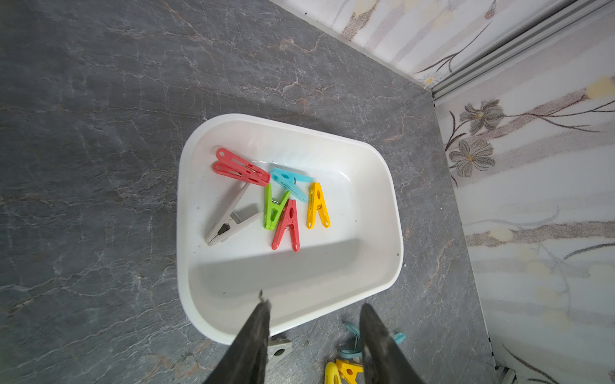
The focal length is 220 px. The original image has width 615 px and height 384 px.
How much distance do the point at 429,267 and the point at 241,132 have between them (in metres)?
0.42

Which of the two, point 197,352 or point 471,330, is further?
point 471,330

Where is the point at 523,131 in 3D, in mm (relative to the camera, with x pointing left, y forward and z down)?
(-512, 519, -134)

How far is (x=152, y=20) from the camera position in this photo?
21.4 centimetres

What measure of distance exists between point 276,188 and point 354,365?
0.22 metres

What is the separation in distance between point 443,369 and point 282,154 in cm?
44.9

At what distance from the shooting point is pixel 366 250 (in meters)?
0.29

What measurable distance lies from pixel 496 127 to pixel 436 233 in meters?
0.34

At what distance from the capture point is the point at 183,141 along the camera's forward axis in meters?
0.21

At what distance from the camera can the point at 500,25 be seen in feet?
1.62

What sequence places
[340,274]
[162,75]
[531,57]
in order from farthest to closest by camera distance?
1. [531,57]
2. [340,274]
3. [162,75]

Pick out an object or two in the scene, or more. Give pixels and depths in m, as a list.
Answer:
- white plastic storage box (372,199): 0.289 m

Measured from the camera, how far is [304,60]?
0.33 metres

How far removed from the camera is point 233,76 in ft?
0.83

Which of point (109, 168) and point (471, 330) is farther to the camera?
point (471, 330)

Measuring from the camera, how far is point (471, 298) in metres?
0.49

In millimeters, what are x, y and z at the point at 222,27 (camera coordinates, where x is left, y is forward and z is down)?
(108, 259, -184)

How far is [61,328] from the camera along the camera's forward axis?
14.1cm
